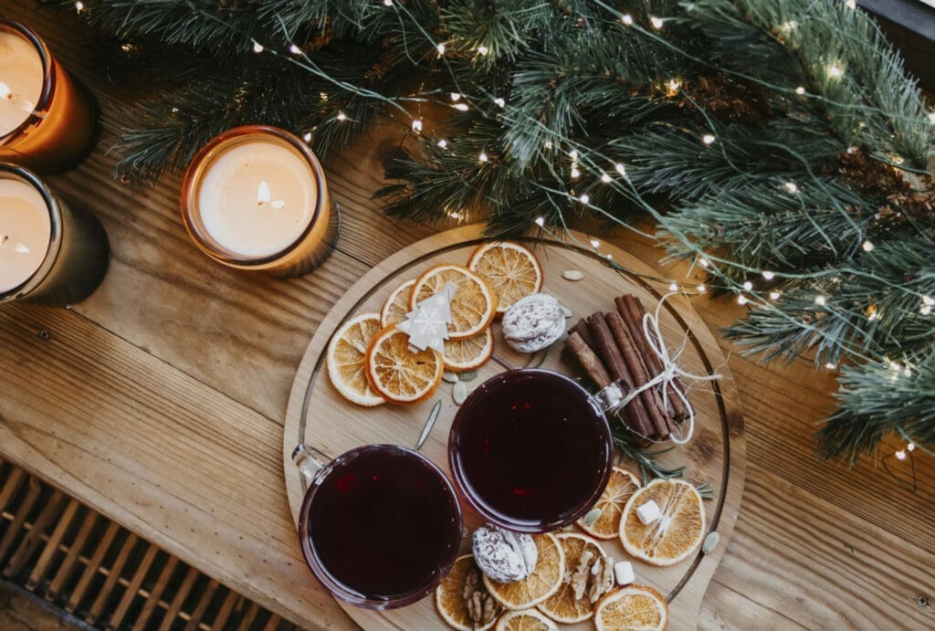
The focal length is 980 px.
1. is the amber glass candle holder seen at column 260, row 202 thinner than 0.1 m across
yes
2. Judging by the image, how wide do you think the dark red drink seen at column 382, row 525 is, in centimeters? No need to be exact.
approx. 9 cm
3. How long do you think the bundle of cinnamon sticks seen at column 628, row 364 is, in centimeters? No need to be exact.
approx. 8 cm
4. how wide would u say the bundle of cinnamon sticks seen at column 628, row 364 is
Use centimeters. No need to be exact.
approx. 5 cm
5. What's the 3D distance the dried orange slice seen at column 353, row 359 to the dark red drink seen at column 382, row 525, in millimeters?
approx. 101 mm
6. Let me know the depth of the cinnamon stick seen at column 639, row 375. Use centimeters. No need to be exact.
approx. 57 cm
